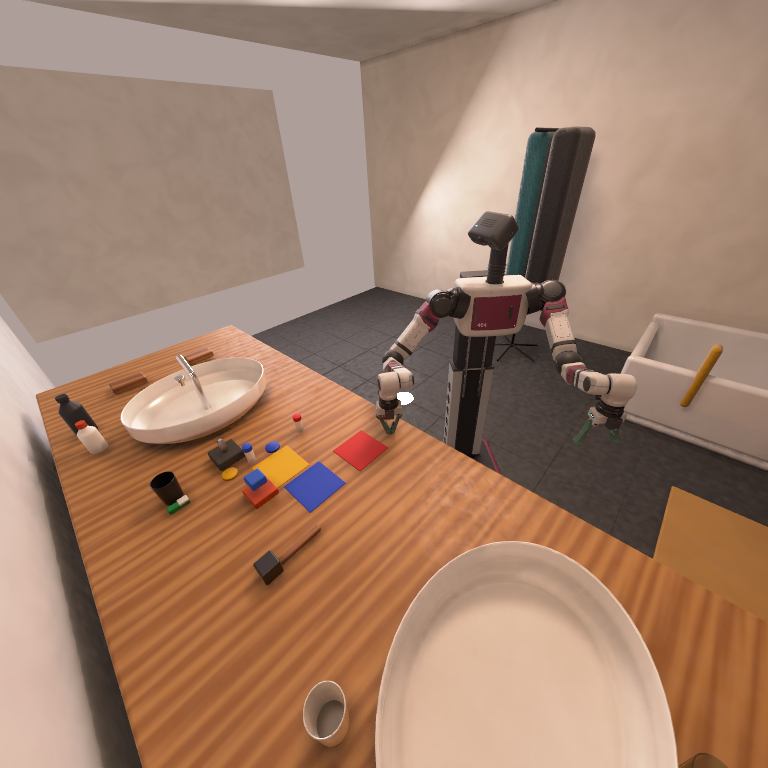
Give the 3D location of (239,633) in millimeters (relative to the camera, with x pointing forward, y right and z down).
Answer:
(711, -316, 546)

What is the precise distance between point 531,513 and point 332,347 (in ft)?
10.066

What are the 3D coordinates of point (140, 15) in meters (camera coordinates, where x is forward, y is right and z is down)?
(2.413, -1.809, -2.738)

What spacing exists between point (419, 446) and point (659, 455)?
2.054 m

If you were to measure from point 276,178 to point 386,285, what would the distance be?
2.761 meters

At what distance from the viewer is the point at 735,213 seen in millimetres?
2433

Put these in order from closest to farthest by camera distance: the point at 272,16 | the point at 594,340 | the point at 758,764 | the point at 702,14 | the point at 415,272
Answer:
the point at 758,764
the point at 702,14
the point at 272,16
the point at 594,340
the point at 415,272

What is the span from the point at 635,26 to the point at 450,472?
3558mm

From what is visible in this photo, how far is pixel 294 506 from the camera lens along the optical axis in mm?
967

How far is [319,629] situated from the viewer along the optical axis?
710 mm

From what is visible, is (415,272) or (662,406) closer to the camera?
(662,406)

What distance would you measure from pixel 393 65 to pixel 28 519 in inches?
193.68

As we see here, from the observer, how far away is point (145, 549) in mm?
880

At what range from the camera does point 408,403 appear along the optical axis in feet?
9.173

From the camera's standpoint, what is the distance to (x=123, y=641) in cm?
70.9

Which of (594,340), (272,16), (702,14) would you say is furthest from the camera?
(594,340)

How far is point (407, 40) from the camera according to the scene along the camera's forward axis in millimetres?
3262

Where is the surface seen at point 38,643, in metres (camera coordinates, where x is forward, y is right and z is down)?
(0.651, -0.692, 0.520)

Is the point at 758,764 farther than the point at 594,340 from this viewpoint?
No

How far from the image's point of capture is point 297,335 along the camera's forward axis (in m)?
4.007

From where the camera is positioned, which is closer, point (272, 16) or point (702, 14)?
point (702, 14)

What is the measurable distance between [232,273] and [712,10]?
5961 millimetres

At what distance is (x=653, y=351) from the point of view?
2.943m
